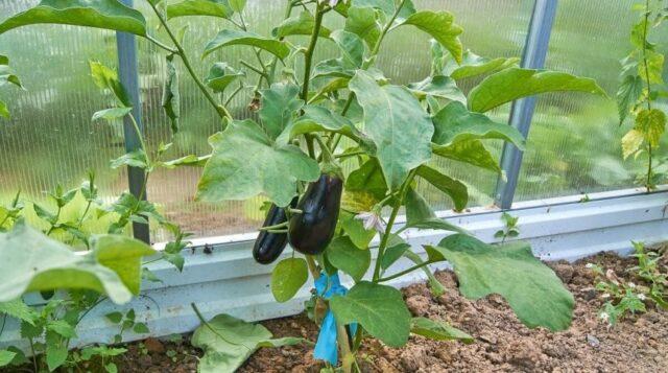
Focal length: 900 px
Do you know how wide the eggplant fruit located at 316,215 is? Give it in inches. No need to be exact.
3
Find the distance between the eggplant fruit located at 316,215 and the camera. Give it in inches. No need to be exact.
59
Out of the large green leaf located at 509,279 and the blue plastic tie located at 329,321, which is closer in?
large green leaf
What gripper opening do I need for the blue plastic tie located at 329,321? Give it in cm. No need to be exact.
6
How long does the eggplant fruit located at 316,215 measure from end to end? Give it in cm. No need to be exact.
14
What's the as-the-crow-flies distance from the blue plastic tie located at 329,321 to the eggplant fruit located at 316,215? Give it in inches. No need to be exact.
12
